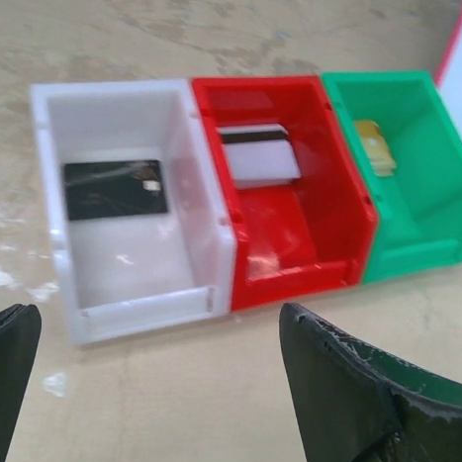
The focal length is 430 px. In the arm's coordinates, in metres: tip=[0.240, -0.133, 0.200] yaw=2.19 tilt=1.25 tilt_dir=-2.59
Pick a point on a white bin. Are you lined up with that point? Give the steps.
White bin: pixel (55, 198)
Going straight down, the gripper lands at: (114, 372)
Error right in the picture: about -0.051 m
Error up in the picture: about 0.098 m
Picture right, in the arm's axes = (cos(yaw), sin(yaw)) = (cos(2.19), sin(2.19)) = (-0.580, 0.814)
Picture up, in the arm's axes = (-sin(yaw), cos(yaw)) = (-0.814, -0.580)
Move = error right * picture right + error up * picture up = -0.051 * (-0.580, 0.814) + 0.098 * (-0.814, -0.580) = (-0.050, -0.098) m
Target = tip + move = (0.240, -0.133) + (-0.050, -0.098) = (0.190, -0.231) m
Distance to move = sqrt((-0.050)^2 + (-0.098)^2) = 0.110 m
Lined up (within 0.02 m)? 0.110 >= 0.02, so no
